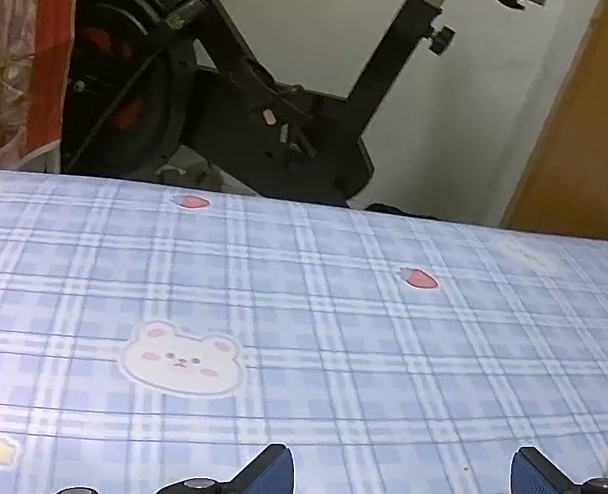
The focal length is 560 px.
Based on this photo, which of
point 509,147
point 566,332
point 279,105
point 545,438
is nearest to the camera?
point 545,438

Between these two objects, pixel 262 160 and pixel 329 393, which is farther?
pixel 262 160

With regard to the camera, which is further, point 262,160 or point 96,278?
point 262,160

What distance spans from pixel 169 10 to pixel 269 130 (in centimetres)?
32.2

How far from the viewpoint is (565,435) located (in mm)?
288

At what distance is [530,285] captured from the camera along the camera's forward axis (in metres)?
0.426

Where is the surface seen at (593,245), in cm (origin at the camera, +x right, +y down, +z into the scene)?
(29.8, -0.8, 53.2)

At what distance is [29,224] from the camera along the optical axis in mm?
363

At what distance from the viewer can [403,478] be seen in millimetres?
248

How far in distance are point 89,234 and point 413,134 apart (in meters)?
1.063

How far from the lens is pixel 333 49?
128.2cm

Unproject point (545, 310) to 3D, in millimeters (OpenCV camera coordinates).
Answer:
(182, 46, 398)

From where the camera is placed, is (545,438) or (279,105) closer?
(545,438)

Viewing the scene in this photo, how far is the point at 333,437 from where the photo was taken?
263 millimetres

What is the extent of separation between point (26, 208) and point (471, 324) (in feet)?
1.074

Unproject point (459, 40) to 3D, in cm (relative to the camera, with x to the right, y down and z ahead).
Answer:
(33.3, -47.8, 118.7)

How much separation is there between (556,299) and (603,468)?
6.80 inches

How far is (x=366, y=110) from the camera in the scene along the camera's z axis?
3.372 feet

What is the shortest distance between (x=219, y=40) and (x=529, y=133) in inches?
28.84

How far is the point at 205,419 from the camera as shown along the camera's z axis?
258 millimetres

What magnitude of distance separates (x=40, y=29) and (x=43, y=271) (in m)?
0.811

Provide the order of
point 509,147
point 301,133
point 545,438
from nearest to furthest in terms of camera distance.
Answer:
point 545,438
point 301,133
point 509,147

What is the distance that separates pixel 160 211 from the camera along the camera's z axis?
1.334 ft
